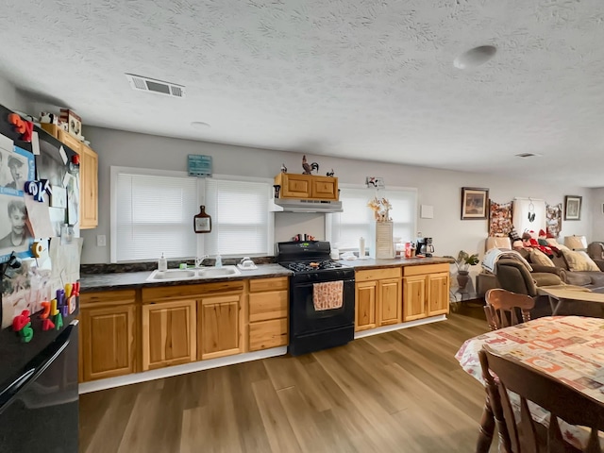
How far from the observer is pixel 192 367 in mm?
2354

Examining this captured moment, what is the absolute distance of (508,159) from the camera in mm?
3537

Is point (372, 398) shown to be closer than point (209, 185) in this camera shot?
Yes

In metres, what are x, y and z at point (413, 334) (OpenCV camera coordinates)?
(1.43, 1.38, 3.14)

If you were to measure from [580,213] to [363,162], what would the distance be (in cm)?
620

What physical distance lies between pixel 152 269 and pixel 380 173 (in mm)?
3370

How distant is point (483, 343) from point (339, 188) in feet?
8.56

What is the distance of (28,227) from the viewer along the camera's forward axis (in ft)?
2.85

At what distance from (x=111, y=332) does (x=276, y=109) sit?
7.62 ft

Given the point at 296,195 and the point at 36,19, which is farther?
the point at 296,195

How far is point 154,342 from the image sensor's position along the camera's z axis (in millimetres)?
2178

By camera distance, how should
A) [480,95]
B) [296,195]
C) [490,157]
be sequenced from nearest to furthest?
[480,95] < [296,195] < [490,157]

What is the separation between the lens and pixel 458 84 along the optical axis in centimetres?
165

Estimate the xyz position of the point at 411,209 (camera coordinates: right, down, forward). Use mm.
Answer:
(1825, -292, 4121)

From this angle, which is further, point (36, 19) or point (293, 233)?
point (293, 233)

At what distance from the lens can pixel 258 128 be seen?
2.50 meters

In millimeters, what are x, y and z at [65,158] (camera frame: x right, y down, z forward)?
(-1096, -317, 1141)

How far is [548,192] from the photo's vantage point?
543 cm

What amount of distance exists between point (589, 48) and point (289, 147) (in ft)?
8.11

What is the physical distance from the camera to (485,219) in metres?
4.73

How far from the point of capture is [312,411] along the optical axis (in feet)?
6.06

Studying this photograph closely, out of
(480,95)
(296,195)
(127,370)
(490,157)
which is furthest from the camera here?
(490,157)

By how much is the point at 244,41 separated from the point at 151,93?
3.22 feet
